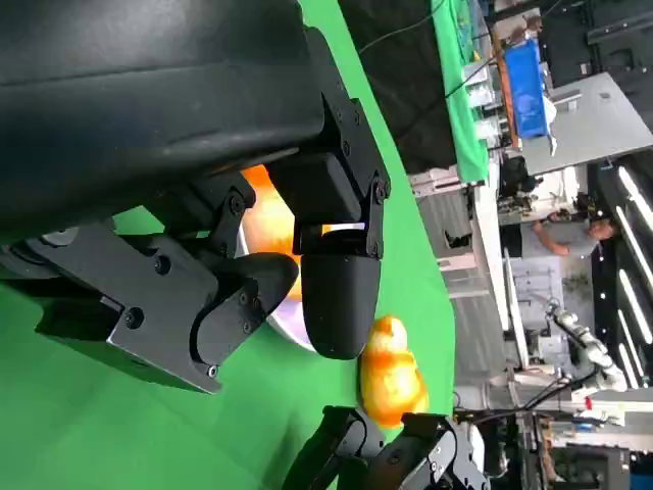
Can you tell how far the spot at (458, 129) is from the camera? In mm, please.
It's about 1007 mm away.

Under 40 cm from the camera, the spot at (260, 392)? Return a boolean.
true

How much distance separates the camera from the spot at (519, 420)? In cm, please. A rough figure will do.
It's roughly 265 cm from the lens.

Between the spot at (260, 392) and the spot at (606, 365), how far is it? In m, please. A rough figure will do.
Best guess: 2.37 m.

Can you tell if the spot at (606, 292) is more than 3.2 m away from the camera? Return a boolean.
true

